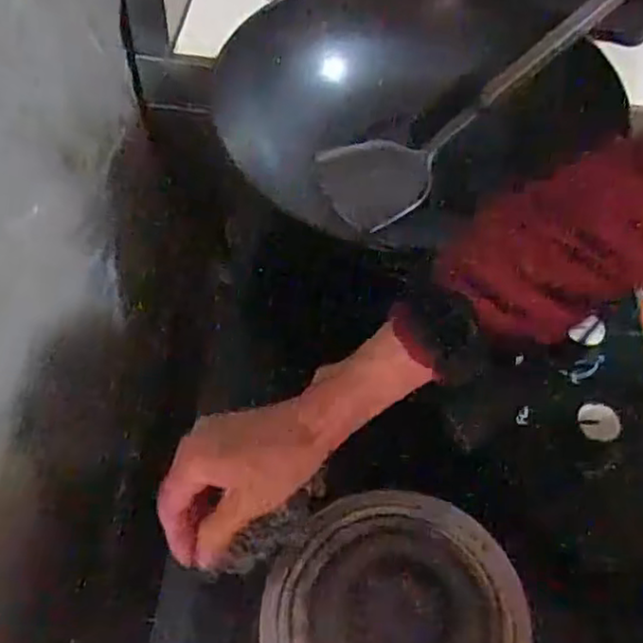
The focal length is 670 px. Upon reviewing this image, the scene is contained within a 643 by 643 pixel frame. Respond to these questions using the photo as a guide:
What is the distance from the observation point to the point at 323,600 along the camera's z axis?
472 millimetres

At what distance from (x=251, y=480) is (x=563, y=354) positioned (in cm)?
30.5

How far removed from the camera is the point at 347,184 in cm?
63.5

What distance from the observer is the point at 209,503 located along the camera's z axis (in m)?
0.422

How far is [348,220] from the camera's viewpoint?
62.6cm

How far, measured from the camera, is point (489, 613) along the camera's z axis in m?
0.476

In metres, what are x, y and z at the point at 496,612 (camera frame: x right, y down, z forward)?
(0.129, 0.213, 0.477)

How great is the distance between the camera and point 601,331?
56.2cm

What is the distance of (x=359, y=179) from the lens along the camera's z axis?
0.636 m

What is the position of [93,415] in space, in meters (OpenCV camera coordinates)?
(-0.197, 0.082, 0.588)

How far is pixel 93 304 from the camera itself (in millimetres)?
603

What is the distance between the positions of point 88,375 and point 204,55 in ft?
1.401

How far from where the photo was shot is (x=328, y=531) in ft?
1.626

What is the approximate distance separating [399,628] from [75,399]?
32.4 centimetres

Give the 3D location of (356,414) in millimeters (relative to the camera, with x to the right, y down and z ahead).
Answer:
(22, 57, 406)

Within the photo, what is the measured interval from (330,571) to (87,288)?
1.050 ft

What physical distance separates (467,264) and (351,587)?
316 mm
